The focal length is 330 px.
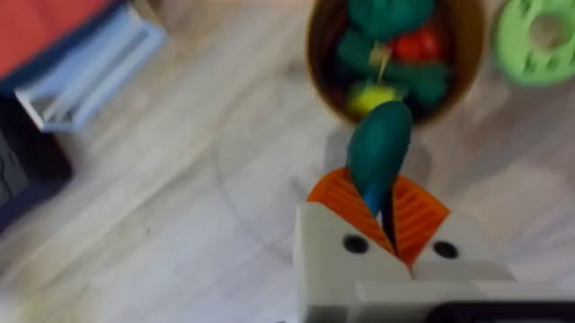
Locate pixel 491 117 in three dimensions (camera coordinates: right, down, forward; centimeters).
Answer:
(21.4, -4.9, 33.8)

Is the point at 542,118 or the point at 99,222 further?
the point at 99,222

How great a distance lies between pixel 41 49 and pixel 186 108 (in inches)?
6.05

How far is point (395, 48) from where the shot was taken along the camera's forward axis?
0.923ft

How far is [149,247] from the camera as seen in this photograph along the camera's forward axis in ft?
1.45

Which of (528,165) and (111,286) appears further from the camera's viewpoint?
(111,286)

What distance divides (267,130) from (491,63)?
0.805 ft

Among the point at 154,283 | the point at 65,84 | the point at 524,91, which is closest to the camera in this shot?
the point at 524,91

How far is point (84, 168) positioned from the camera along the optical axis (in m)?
0.45

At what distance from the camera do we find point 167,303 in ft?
1.46

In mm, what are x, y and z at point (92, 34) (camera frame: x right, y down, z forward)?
(-207, -140, 350)

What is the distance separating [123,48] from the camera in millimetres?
385

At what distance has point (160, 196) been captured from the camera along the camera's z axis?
1.410 feet

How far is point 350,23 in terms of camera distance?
29.6 centimetres

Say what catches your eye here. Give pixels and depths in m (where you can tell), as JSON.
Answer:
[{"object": "brown bucket", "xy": [314, 54], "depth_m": 0.287}, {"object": "dark green vegetable", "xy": [379, 151]}]

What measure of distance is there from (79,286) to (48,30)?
0.35 metres

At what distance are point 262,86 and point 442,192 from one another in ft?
0.77

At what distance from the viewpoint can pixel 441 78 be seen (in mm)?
258
